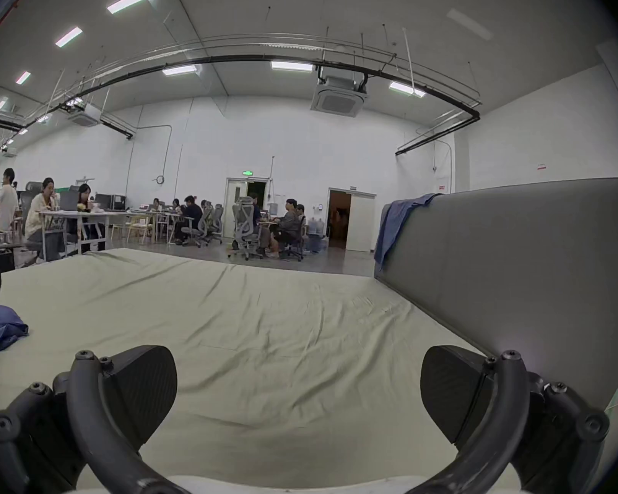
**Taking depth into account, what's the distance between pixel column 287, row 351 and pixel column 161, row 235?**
Best guess: 19.0 feet.

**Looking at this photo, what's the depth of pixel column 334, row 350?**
1.7 feet from the camera.

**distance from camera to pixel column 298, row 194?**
Around 23.3 feet.

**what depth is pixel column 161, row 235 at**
I'd say 15.8 feet.

